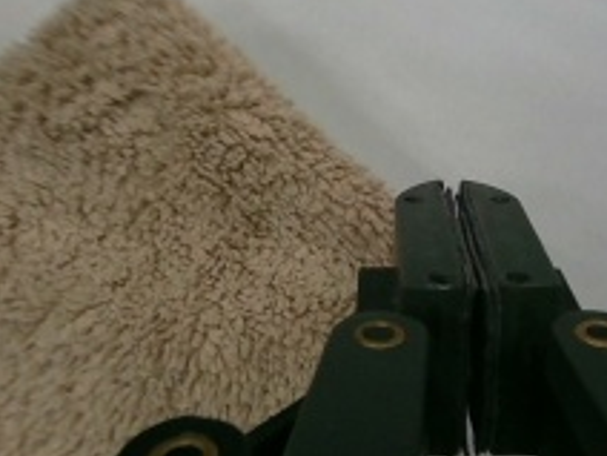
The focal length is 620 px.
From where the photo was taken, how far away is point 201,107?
0.464ft

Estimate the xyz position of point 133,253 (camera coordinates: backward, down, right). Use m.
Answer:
(-0.132, 0.005, -0.033)

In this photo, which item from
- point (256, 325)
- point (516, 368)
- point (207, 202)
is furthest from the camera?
point (207, 202)

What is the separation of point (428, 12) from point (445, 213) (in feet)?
0.321

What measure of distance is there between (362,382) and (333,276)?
0.054m

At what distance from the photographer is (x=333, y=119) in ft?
0.533

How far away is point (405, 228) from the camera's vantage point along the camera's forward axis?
91 mm

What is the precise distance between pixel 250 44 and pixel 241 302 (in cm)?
9.4

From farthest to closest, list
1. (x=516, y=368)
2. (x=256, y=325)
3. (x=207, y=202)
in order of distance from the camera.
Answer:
(x=207, y=202) → (x=256, y=325) → (x=516, y=368)

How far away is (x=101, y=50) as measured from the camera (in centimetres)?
15.3

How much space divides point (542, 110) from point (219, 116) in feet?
0.255

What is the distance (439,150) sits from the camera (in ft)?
0.490

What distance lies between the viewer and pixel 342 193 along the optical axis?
0.126 meters

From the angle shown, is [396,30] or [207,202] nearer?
[207,202]

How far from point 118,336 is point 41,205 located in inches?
1.74

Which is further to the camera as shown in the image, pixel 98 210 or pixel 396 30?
pixel 396 30

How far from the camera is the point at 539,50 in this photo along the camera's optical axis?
0.509ft

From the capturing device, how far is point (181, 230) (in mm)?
132

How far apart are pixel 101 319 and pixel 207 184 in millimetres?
33

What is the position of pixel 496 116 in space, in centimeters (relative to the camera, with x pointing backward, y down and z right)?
(-15.0, -2.8, 4.8)

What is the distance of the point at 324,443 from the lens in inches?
2.16

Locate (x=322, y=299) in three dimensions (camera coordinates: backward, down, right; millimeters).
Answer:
(-113, 13, 4)

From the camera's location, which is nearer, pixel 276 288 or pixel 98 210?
pixel 276 288
